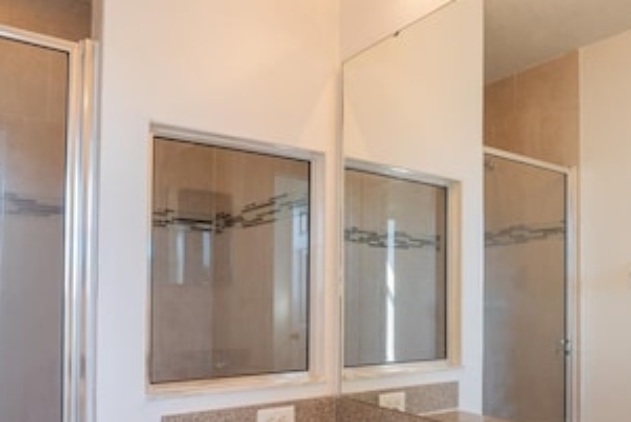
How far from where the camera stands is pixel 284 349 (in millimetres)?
1791

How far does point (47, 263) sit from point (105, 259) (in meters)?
0.34

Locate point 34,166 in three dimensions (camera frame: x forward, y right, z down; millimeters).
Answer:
(1803, -844, -116)

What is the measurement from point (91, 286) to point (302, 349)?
0.67 metres

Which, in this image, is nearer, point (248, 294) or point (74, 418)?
point (74, 418)

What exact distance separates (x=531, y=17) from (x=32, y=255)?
158cm

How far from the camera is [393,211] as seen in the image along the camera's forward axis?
1.74m

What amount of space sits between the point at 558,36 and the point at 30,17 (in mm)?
2165

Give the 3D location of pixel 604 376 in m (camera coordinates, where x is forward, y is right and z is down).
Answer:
(1.11, 0.62, 0.36)

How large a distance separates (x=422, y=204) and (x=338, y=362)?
58cm

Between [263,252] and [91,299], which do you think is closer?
[91,299]

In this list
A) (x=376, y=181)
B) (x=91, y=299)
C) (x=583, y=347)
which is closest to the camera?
(x=583, y=347)

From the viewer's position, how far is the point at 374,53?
1.83 m

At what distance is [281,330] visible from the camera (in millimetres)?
1809

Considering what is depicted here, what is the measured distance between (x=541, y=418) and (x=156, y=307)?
1.10 m

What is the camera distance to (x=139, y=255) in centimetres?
154

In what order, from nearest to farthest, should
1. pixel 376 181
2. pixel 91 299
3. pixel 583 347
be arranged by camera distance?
pixel 583 347, pixel 91 299, pixel 376 181

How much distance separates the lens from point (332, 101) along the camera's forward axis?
192 cm

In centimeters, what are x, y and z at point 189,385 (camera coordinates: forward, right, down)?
(158, -36, 51)

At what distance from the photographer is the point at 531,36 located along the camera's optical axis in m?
1.37

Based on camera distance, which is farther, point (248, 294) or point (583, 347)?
point (248, 294)

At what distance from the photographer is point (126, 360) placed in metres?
1.47

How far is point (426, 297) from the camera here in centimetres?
160
